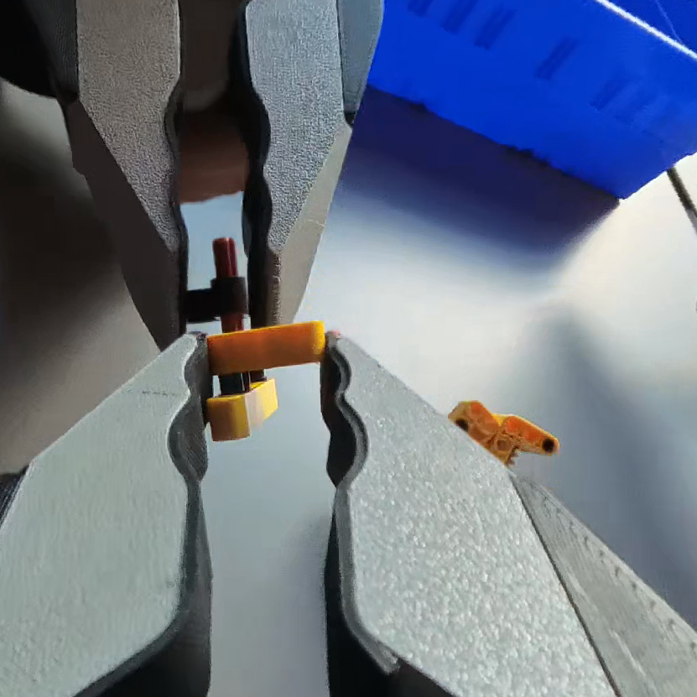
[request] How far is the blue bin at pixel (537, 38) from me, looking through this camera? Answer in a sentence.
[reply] Measured from the camera, the blue bin at pixel (537, 38) is 42.1 centimeters away.
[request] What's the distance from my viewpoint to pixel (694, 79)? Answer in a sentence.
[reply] The camera depth at pixel (694, 79) is 45.0 centimeters.
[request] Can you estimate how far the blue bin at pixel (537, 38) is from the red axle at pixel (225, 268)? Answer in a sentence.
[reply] In the real scene, the red axle at pixel (225, 268) and the blue bin at pixel (537, 38) are separated by 33.7 centimeters, point to point.
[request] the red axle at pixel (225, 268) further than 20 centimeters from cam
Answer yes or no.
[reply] No.
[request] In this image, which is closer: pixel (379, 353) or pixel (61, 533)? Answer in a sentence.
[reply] Of pixel (379, 353) and pixel (61, 533), the shallower in depth is pixel (61, 533).
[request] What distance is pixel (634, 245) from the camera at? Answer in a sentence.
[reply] Pixel (634, 245) lies at roughly 51.3 centimeters from the camera.
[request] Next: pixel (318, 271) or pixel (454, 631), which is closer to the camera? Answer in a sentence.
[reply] Between pixel (318, 271) and pixel (454, 631), the one that comes first in depth is pixel (454, 631).
